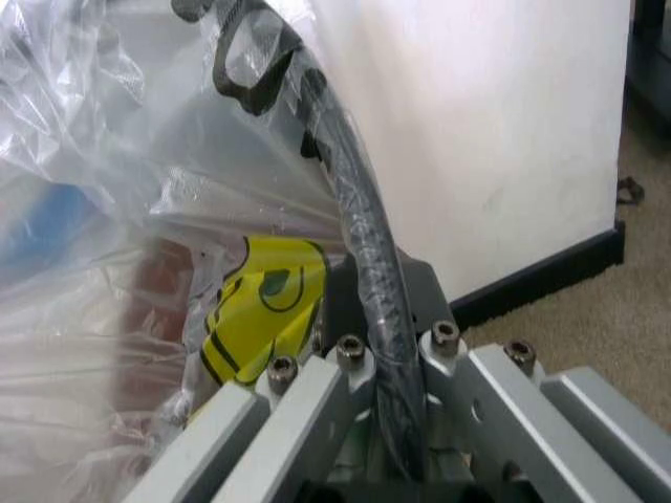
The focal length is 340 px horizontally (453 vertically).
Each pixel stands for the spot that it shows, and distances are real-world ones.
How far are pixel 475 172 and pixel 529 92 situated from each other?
89 millimetres

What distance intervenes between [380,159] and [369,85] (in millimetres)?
68

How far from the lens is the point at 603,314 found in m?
0.453

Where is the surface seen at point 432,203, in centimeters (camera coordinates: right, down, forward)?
(13.0, -5.0, 44.3)

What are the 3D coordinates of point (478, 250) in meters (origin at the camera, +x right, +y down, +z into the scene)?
(0.206, -0.004, 0.477)

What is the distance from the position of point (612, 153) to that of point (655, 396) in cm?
22.5

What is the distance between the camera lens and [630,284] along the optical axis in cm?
46.4

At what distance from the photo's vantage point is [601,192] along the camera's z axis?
1.495 ft

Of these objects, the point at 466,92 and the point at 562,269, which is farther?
the point at 562,269

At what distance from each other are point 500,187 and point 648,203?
29.4 centimetres

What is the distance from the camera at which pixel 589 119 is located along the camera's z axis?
41.4 centimetres

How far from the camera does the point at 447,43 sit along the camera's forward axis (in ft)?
1.212

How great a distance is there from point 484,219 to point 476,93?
0.425ft

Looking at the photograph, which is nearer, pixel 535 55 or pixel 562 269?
pixel 535 55

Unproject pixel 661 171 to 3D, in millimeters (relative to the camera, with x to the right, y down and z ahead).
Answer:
(547, -104, 558)

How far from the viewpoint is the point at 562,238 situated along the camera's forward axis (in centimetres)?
48.0

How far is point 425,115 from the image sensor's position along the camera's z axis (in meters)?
0.398

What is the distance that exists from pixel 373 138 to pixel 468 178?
5.18 inches

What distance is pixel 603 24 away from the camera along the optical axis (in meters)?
0.373

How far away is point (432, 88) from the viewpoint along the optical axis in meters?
0.387

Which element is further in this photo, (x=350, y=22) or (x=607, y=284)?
(x=607, y=284)
